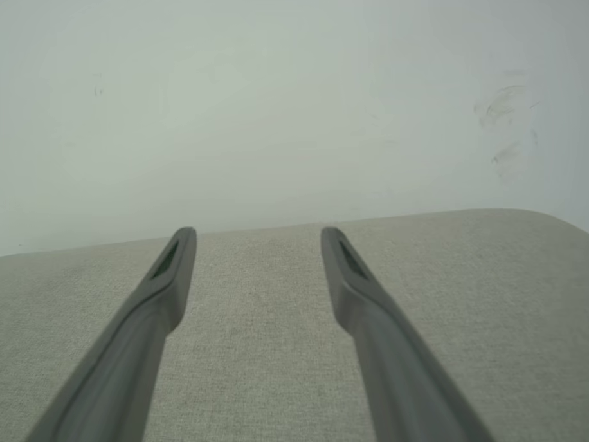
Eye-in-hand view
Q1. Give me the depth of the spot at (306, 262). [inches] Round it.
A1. 15in or so.

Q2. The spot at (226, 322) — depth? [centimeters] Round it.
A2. Close to 31cm.

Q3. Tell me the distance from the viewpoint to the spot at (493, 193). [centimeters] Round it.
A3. I'd say 66cm.

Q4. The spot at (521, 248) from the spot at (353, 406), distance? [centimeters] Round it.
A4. I'd say 29cm.

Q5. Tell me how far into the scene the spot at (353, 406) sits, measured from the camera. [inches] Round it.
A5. Depth: 9in.

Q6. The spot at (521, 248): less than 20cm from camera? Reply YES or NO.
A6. NO.

